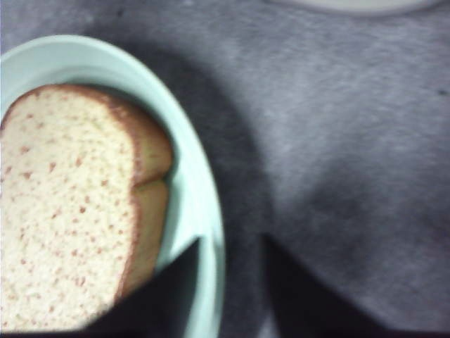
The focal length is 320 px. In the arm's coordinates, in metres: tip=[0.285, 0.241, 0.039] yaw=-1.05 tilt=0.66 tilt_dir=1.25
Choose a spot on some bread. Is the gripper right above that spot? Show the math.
Bread: pixel (63, 211)
Going straight down, the gripper lands at: (233, 244)
Error right in the image: about -0.084 m
Error up in the image: about 0.011 m
Image right, in the arm's axes = (cos(yaw), sin(yaw)) = (cos(-1.05), sin(-1.05)) = (0.498, -0.867)
Image up, in the arm's axes = (-sin(yaw), cos(yaw)) = (0.867, 0.498)
Move = error right * image right + error up * image up = -0.084 * (0.498, -0.867) + 0.011 * (0.867, 0.498) = (-0.032, 0.078) m
New position = tip + move = (0.285, 0.241) + (-0.032, 0.078) = (0.253, 0.319) m
Distance to move = sqrt((-0.032)^2 + 0.078^2) = 0.084 m
Lined up (within 0.02 m)? 0.084 >= 0.02, so no
